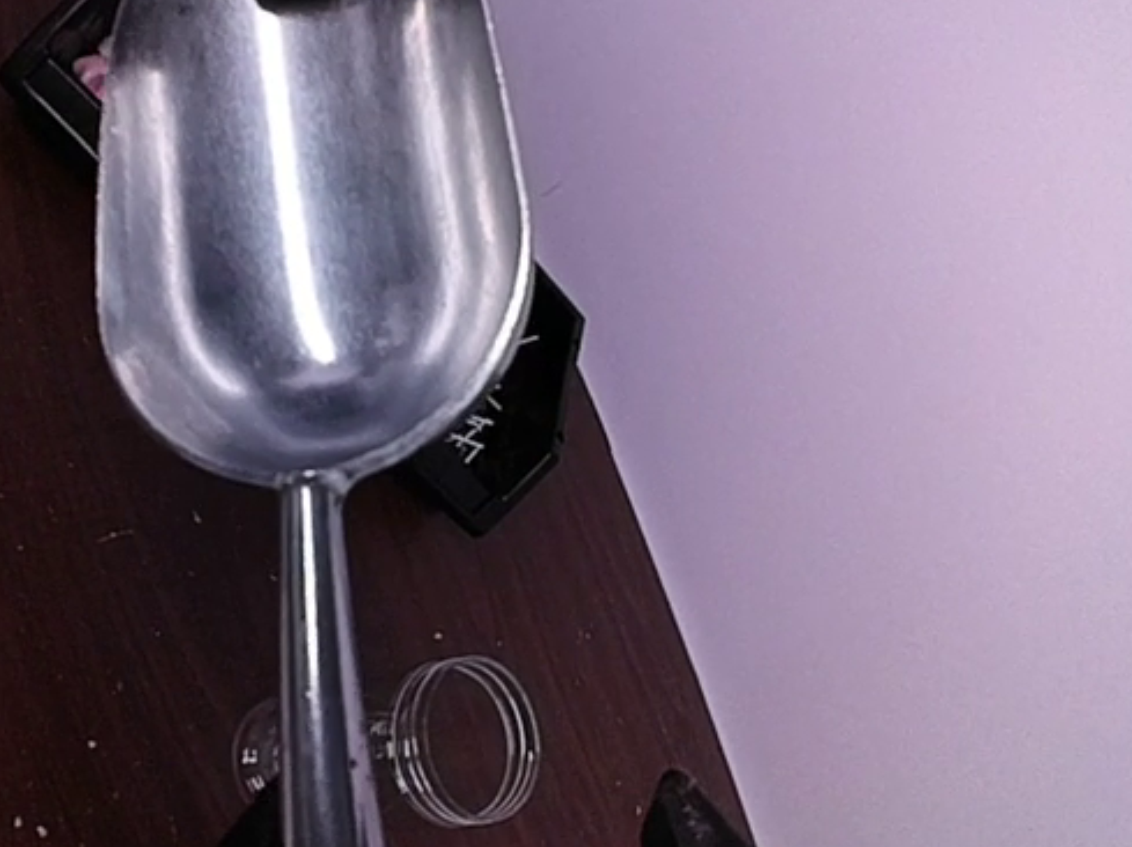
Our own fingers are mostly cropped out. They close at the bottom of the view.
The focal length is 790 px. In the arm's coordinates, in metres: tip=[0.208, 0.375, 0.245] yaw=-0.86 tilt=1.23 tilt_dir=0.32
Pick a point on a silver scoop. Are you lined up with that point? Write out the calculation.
Silver scoop: at (315, 223)
Spot straight below the gripper: (2, 814)
Offset right in the image ≈ -0.038 m, after correcting for the viewing angle (in raw pixels, the point is right of the landing spot)
Offset up in the image ≈ 0.078 m
Image right, in the arm's axes = (cos(yaw), sin(yaw)) = (cos(-0.86), sin(-0.86)) = (0.652, -0.758)
Image up, in the arm's axes = (-sin(yaw), cos(yaw)) = (0.758, 0.652)
Move = offset right × image right + offset up × image up = -0.038 × (0.652, -0.758) + 0.078 × (0.758, 0.652) = (0.034, 0.080) m
Goal = tip + move = (0.208, 0.375) + (0.034, 0.080) = (0.242, 0.455) m
Distance to move = √(0.034² + 0.080²) = 0.087 m
Lined up (within 0.02 m)? 0.087 ≥ 0.02, so no
